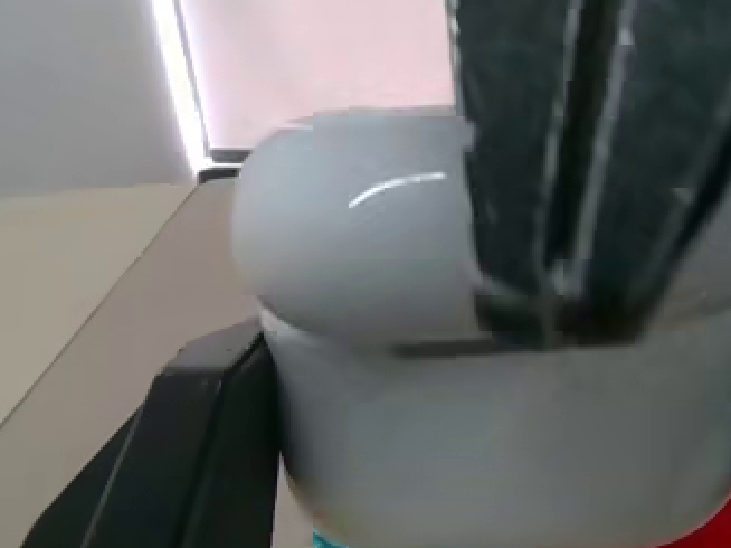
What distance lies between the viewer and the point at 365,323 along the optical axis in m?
0.078

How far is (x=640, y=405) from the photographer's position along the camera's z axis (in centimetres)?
8.3

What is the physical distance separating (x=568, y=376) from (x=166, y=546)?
4.0cm

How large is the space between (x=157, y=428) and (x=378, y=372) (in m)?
0.022

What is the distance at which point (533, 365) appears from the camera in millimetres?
82

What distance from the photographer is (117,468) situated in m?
0.070

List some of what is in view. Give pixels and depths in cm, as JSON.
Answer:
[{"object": "glossy white rounded-rectangle case", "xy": [510, 432], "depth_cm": 8.5}]

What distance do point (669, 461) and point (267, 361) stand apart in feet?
0.137

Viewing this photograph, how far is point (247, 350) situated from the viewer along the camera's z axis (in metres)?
0.088

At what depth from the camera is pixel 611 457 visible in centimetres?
8.5

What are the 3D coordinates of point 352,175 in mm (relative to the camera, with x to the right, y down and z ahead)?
(-1, -8, 76)

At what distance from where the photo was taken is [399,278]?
0.075 m

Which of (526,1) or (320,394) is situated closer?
(526,1)

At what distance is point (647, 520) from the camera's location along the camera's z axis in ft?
0.289

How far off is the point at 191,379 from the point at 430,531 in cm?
3.0

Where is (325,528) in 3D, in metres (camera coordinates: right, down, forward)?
(-0.004, 0.028, 0.096)
